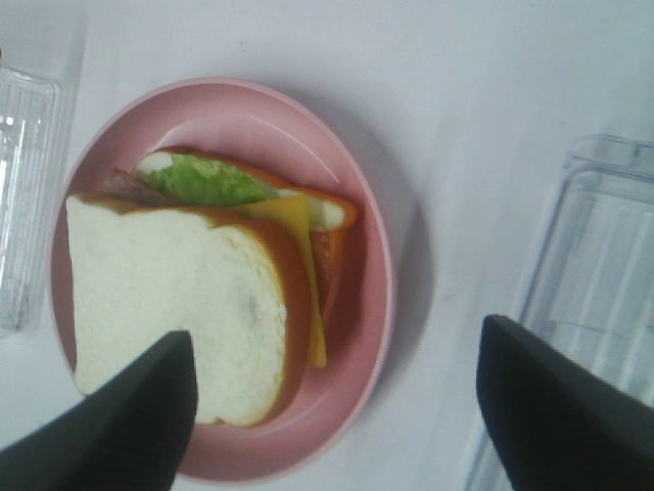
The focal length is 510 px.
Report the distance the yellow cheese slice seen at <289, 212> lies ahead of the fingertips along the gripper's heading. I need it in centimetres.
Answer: Roughly 11.9 cm
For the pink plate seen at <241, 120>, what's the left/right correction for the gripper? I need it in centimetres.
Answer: 4.2 cm to the left
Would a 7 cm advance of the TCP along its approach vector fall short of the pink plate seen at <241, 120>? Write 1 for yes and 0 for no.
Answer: 1
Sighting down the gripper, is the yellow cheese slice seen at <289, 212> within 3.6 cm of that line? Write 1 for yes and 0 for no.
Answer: 1
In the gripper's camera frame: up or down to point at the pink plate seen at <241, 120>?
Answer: Up
